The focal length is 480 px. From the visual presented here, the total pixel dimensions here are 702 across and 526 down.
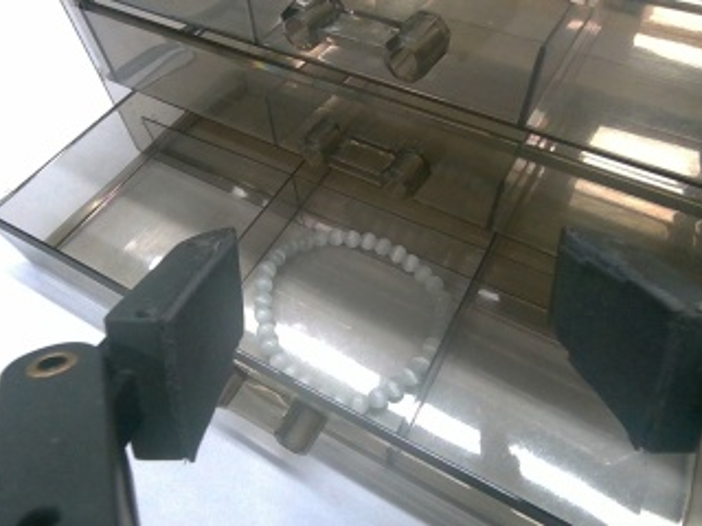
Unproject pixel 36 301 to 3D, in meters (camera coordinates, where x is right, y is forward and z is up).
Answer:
(-0.109, 0.168, -0.013)

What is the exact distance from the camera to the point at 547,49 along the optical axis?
8.7 cm

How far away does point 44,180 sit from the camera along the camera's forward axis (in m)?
0.165

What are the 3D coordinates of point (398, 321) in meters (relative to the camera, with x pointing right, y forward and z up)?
(0.015, 0.155, -0.019)

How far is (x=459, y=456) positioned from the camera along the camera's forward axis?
5.16 inches

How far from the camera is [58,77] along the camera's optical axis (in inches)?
9.72

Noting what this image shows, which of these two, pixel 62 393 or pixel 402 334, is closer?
pixel 62 393

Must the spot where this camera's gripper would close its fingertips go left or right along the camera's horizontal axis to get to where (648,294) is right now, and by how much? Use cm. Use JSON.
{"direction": "right", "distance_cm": 3.4}

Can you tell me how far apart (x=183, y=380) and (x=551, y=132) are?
0.278ft

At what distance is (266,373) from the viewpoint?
4.55 inches

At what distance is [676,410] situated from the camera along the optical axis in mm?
71

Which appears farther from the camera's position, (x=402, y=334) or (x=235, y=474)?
(x=402, y=334)

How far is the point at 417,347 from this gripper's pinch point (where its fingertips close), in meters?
0.044

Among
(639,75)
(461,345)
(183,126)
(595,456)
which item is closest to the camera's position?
(639,75)

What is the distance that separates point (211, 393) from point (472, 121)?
78 millimetres

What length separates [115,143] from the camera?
0.184 meters

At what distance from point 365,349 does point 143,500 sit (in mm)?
73

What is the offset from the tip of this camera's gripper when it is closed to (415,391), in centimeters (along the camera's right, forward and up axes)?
(0.8, 2.9, -3.2)

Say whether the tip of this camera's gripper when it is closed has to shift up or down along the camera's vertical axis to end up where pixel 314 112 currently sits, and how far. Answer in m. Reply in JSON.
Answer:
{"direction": "up", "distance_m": 0.048}

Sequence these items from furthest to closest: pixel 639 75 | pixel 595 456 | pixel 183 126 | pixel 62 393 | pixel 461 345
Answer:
1. pixel 183 126
2. pixel 461 345
3. pixel 595 456
4. pixel 639 75
5. pixel 62 393

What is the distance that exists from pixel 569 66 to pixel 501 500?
3.41 inches

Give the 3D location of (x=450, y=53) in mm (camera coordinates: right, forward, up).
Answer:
(21, 97, 43)

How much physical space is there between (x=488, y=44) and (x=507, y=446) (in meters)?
0.104

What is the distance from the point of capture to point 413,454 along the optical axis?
0.104m

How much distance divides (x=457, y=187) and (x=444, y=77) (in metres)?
0.029

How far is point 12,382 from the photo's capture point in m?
0.063

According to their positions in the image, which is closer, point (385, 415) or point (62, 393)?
point (62, 393)
